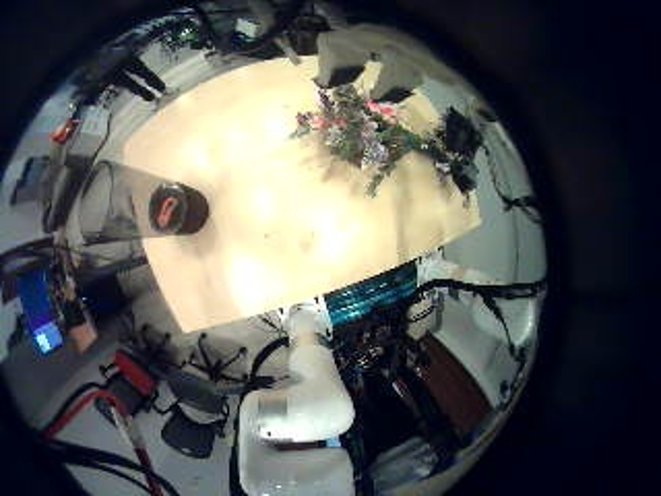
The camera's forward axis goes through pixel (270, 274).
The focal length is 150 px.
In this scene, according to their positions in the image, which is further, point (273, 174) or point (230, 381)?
point (230, 381)

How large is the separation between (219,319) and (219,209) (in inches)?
11.82

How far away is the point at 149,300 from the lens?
4.474ft

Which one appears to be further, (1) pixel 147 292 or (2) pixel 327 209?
(1) pixel 147 292

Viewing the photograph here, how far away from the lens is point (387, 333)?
0.48m

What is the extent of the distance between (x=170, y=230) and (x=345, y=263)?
15.38 inches

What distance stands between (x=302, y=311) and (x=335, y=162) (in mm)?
391

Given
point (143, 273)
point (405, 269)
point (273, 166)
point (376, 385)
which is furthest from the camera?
point (143, 273)

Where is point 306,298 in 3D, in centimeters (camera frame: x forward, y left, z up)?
(38.4, -9.4, -6.1)

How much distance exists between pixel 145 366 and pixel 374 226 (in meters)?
1.95

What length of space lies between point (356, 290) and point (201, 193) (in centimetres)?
50.2

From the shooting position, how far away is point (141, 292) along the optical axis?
1355 millimetres

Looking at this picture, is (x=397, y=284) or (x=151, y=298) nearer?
(x=397, y=284)

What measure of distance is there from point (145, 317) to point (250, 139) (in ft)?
6.41

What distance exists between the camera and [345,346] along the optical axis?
0.50m

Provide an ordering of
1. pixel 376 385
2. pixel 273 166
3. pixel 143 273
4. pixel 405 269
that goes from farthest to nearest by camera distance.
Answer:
pixel 143 273, pixel 376 385, pixel 405 269, pixel 273 166

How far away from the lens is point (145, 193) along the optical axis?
0.17 metres

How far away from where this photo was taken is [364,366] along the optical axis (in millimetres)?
557

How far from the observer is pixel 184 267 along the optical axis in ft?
1.31

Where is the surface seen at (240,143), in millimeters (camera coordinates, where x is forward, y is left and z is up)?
(303, 71, 323)

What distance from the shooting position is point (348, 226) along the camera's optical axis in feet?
1.08

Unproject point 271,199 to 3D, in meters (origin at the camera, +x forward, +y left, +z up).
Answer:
(0.334, -0.005, 0.174)

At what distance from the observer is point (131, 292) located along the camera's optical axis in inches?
54.24
